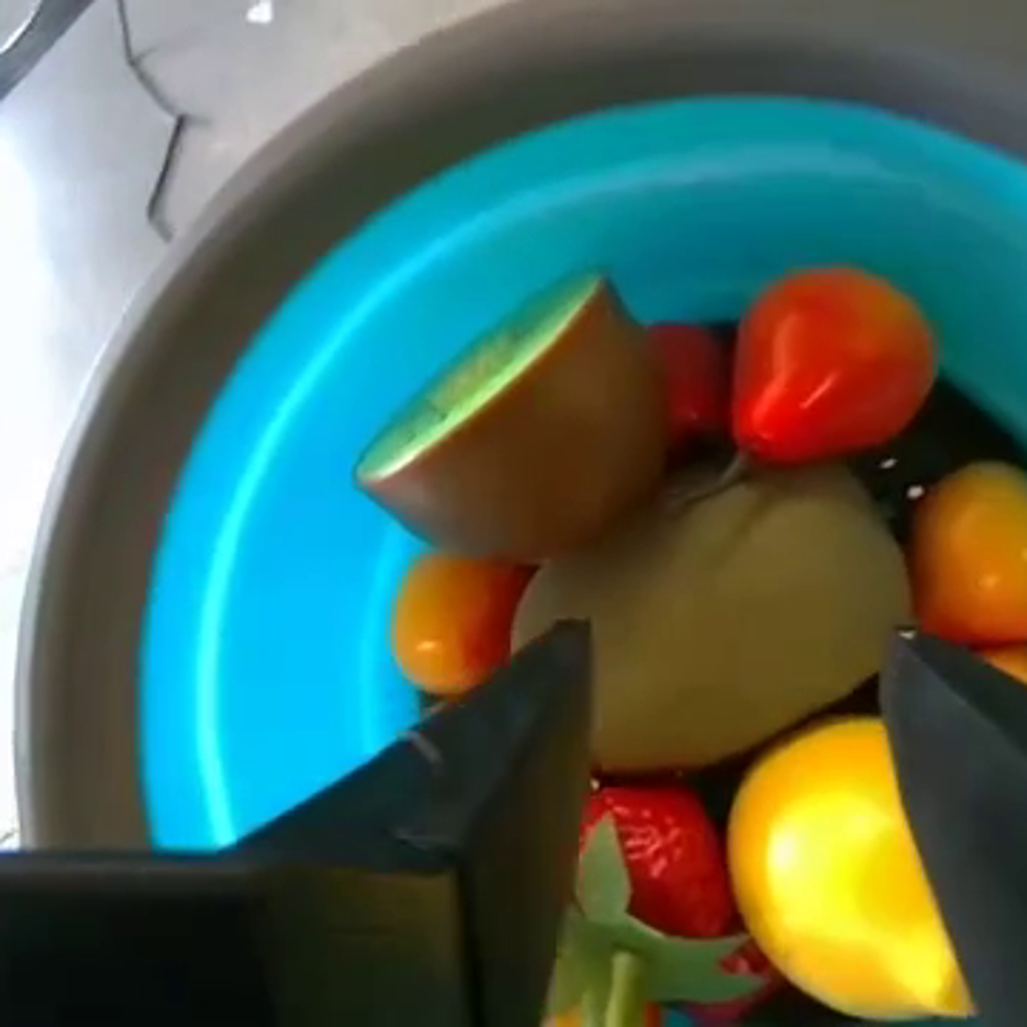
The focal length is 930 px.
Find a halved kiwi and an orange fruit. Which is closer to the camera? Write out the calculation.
Halved kiwi: pixel (512, 466), depth ≈ 13.1 cm
Orange fruit: pixel (460, 589), depth ≈ 17.4 cm
Compare the depths: 13.1 < 17.4
Answer: halved kiwi
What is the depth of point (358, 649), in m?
0.181
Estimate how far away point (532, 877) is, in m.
0.078
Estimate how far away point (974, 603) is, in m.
0.151
